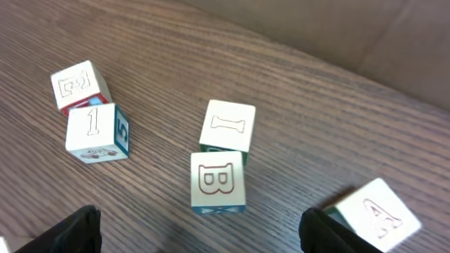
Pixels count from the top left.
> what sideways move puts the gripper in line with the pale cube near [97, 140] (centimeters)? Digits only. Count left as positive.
6.7
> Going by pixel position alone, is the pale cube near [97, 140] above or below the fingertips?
above
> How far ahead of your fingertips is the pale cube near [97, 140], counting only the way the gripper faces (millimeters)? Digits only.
75
